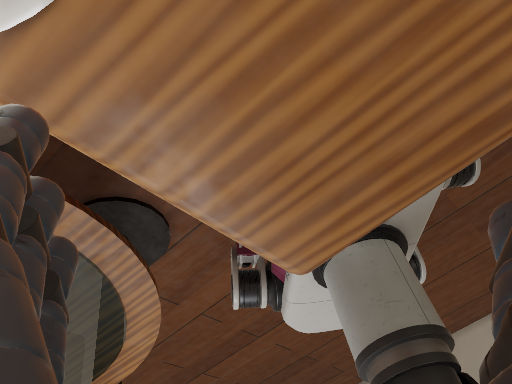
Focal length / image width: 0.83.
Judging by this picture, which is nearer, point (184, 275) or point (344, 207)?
point (344, 207)

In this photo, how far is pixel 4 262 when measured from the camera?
65 mm

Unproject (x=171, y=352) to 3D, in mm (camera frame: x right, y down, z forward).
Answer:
(-405, 769, 2053)

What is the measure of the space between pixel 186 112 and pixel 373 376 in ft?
1.794

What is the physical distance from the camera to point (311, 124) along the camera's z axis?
0.340 meters

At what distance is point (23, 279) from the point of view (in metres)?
0.068

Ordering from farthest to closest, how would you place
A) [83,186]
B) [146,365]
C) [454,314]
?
[454,314] → [146,365] → [83,186]

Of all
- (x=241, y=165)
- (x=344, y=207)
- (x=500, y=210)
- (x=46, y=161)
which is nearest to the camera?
(x=500, y=210)

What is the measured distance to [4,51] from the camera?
0.856ft

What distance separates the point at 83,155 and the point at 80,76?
102.5cm

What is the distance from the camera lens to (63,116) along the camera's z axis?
29.6cm

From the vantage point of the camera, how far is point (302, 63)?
0.303 meters

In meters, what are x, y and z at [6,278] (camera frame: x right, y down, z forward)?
(-0.036, 0.013, 0.062)

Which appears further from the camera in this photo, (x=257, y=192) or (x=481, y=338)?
(x=481, y=338)

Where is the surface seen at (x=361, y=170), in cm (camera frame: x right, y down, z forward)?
(9.5, -1.9, 38.5)

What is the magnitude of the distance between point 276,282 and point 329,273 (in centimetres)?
20.4

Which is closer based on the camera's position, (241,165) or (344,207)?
(241,165)

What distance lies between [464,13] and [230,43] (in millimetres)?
166

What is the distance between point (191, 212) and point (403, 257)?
0.527m

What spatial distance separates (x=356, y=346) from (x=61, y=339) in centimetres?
65.9

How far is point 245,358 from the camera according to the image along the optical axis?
223.3cm

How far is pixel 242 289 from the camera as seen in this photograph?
0.980m

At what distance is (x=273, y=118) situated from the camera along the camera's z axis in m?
0.330
